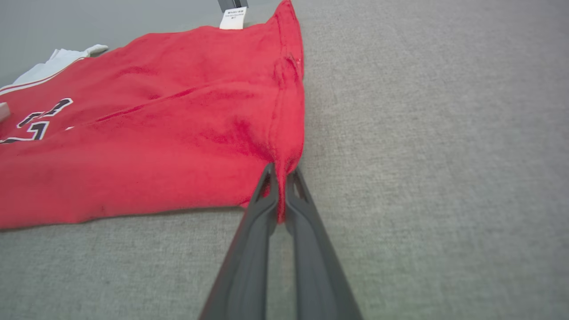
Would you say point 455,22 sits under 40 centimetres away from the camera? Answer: yep
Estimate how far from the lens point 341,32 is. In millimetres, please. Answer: 196 millimetres
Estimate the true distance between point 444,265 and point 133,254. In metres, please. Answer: 0.154 metres
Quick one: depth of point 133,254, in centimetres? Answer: 11.6 centimetres
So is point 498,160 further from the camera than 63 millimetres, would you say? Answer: yep
